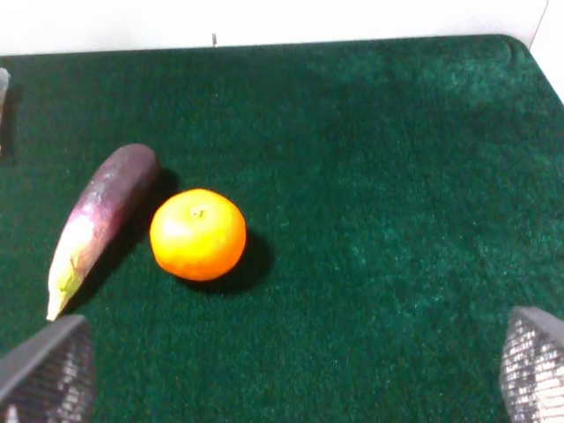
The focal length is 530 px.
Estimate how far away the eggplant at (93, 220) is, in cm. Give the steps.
Actual size: about 14.5 cm
Edge pixels: (47, 284), (147, 147)
Size in pixels = sqrt((147 - 47)^2 + (284 - 147)^2) = 170 px
Distance = focal length * actual size / size in pixels = 530 * 14.5 / 170 = 45.2 cm
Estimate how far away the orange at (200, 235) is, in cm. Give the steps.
Actual size: about 7.5 cm
Edge pixels: (153, 217), (242, 252)
Size in pixels = sqrt((242 - 153)^2 + (252 - 217)^2) = 96 px
Distance = focal length * actual size / size in pixels = 530 * 7.5 / 96 = 41.4 cm
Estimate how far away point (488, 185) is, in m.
0.50
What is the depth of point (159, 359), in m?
0.39
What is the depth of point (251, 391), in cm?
37.4
